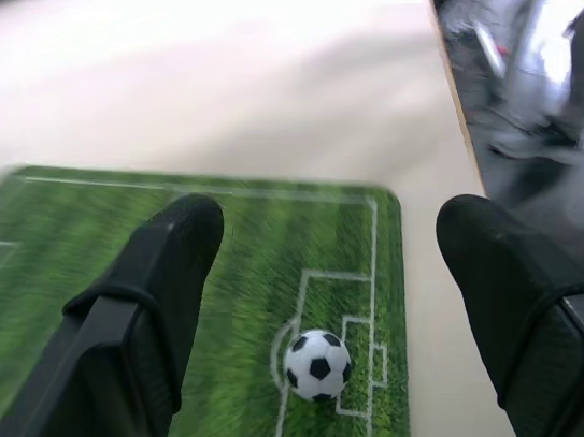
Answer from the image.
Side to side, the width of the soccer ball @ x=316, y=358 is about 2.3 cm.
